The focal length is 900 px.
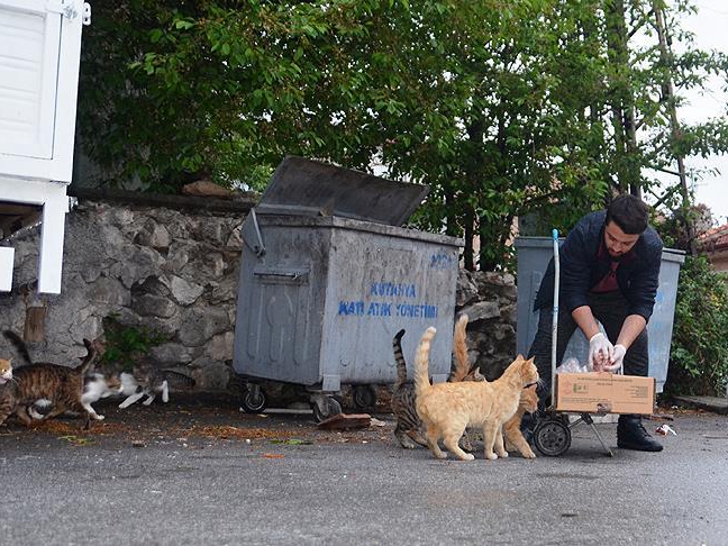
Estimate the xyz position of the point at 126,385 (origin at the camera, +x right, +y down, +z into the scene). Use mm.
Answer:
(-1981, 943, 7596)

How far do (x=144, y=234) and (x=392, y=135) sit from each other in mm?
2869

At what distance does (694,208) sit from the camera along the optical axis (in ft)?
34.9

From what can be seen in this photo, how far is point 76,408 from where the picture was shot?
21.3ft

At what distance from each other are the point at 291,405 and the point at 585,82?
479 centimetres

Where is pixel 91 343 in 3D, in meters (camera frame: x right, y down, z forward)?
(-2.07, 0.53, 6.92)

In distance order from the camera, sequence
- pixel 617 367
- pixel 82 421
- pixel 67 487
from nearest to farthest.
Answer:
pixel 67 487 < pixel 617 367 < pixel 82 421

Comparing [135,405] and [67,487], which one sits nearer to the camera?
[67,487]

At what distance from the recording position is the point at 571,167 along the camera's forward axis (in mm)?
9392

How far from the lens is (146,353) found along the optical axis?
26.5 ft

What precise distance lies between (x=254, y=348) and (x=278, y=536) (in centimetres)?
438

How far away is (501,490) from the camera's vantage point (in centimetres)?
414

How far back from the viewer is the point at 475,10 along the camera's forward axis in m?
8.28

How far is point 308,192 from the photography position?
7785 millimetres

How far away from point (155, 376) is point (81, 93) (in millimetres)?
2635

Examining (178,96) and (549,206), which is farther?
(549,206)

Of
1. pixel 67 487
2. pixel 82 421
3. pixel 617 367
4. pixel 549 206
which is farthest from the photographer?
pixel 549 206

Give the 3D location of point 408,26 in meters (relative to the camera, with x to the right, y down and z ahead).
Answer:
(0.43, -2.37, 8.61)

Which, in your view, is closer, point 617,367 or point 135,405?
point 617,367

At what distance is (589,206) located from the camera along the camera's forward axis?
9.85m

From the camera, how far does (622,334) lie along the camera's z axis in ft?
18.3

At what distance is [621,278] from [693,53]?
5.96 metres

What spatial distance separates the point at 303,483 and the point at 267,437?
6.82ft
